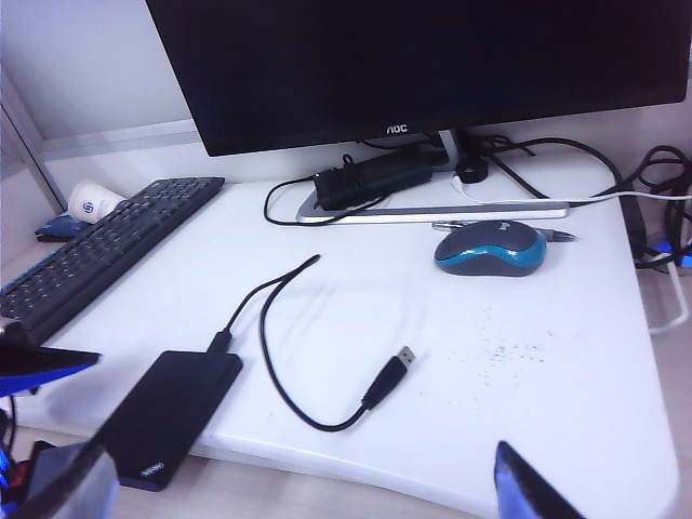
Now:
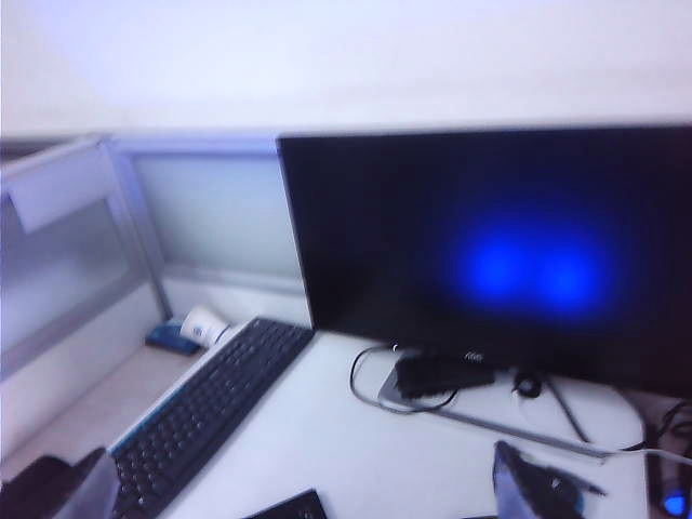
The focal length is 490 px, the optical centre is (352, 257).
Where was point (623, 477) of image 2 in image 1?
[595, 221]
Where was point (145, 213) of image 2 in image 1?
[1, 75]
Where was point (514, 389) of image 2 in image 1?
[455, 176]
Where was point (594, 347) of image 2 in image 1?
[538, 57]
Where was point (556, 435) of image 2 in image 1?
[509, 201]
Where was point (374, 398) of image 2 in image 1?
[292, 219]
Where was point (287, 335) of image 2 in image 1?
[189, 186]
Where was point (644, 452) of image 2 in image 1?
[618, 195]
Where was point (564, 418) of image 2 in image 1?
[518, 188]
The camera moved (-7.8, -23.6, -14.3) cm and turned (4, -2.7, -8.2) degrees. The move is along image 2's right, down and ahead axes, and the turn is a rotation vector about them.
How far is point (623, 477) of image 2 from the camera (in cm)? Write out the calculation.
Same point in image 1: (595, 221)
Lens distortion: small
Without the rotation = (595, 221) rotated by (-4, 2.7, 8.2) degrees = (625, 292)
Shift in y = 292 − 477 = -185 px
Pixels from centre = 292 − 257 = 35 px
Depth = (focal length × move down − pixels from centre × move ahead) ÷ shift = (490 × (-23.6) − 35 × (-14.3)) ÷ (-185) = (-11564 − (-500.5)) ÷ (-185) = -11063.5 ÷ (-185) = 59.8 cm
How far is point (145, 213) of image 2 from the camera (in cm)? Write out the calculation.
Same point in image 1: (1, 75)
Lens distortion: small
Without the rotation = (1, 75) rotated by (-4, 2.7, 8.2) degrees = (68, 74)
Shift in y = 74 − 213 = -139 px
Pixels from centre = 74 − 257 = -183 px
Depth = (focal length × move down − pixels from centre × move ahead) ÷ shift = (490 × (-23.6) − (-183) × (-14.3)) ÷ (-139) = (-11564 − 2616.9) ÷ (-139) = -14180.9 ÷ (-139) = 102.0 cm
